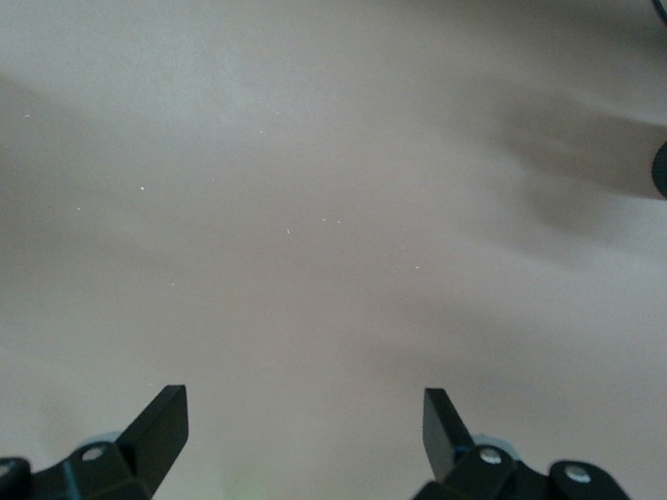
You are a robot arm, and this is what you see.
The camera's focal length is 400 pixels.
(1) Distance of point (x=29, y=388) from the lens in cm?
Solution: 64.2 centimeters.
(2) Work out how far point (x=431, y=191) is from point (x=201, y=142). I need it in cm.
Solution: 32.9 centimeters.
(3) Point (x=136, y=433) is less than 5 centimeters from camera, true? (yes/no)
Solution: No.
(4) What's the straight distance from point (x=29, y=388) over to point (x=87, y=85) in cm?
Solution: 48.1 centimeters.
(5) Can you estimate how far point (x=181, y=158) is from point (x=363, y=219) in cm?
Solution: 27.0 centimeters.
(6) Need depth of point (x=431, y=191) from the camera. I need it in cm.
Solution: 56.2 centimeters.
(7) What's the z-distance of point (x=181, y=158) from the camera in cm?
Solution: 56.6 centimeters.
